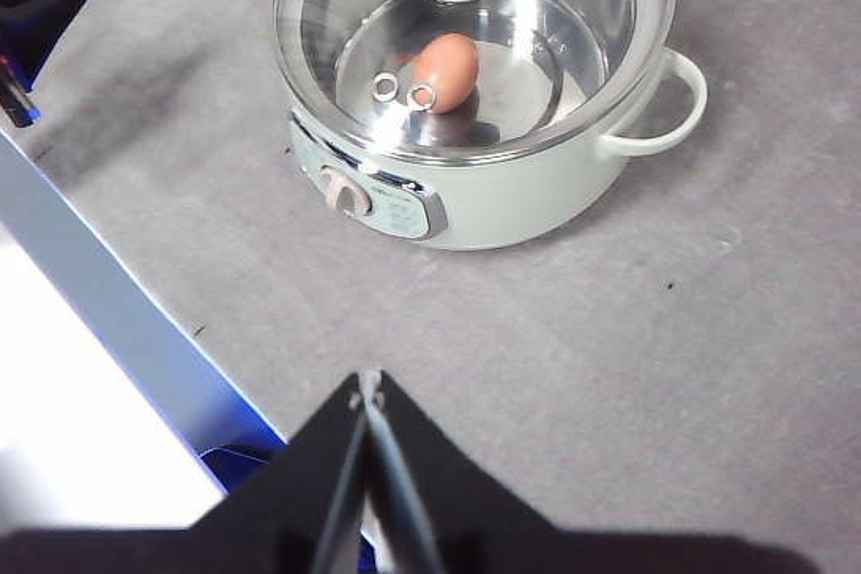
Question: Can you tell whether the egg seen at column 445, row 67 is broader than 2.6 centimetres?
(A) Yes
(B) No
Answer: A

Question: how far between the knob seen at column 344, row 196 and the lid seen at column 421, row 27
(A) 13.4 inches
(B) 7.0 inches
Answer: B

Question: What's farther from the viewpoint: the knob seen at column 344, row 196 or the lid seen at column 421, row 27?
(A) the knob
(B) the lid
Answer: B

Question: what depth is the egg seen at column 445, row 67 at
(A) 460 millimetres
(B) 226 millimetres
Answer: A

